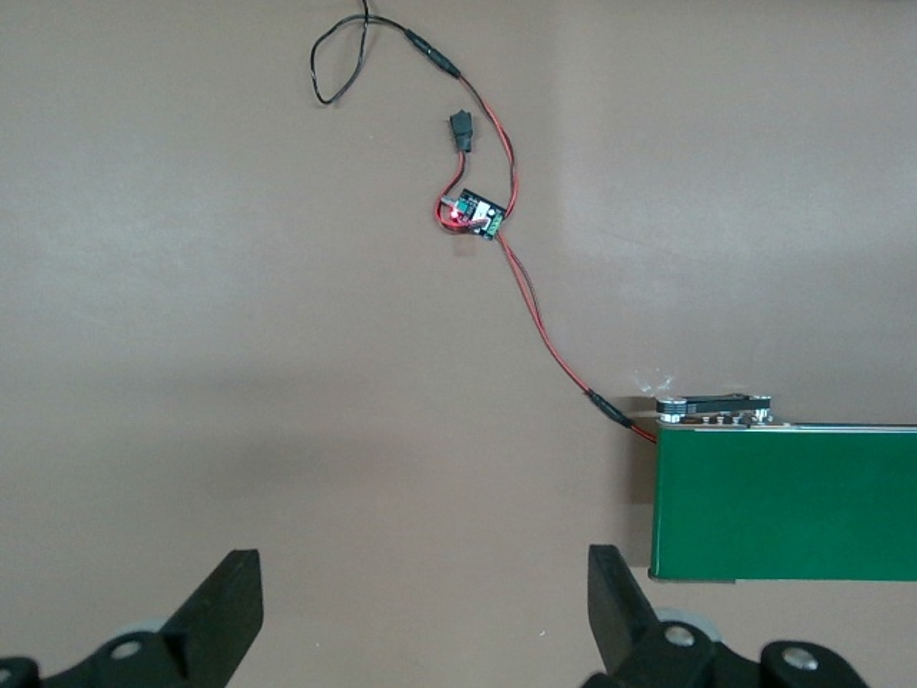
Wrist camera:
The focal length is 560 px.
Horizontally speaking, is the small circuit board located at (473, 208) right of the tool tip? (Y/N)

Y

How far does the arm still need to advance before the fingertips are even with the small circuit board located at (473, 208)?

about 16.2 in

